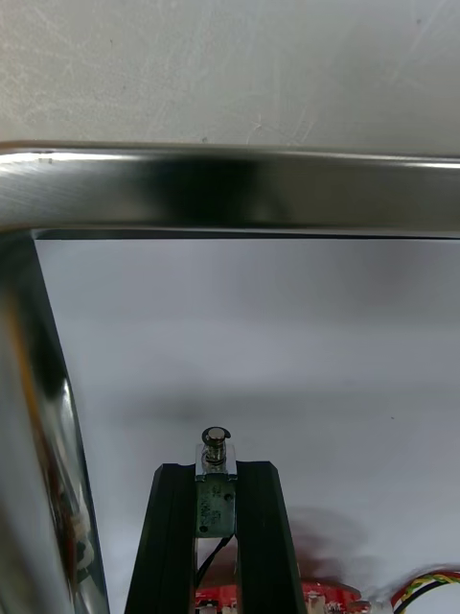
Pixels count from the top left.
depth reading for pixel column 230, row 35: 3 inches.
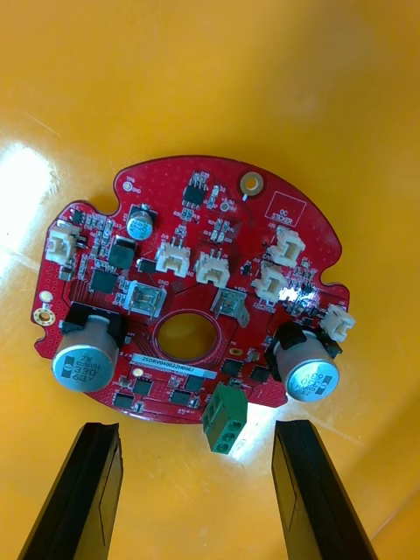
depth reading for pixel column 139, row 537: 5 inches.
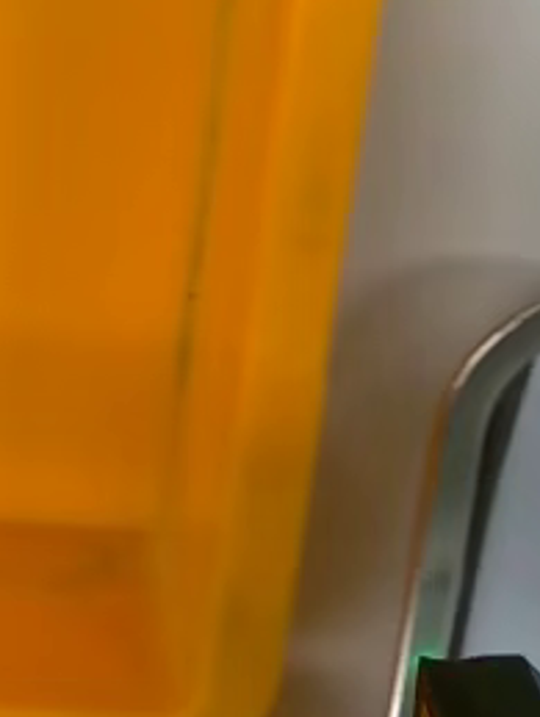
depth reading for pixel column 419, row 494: 12 inches.
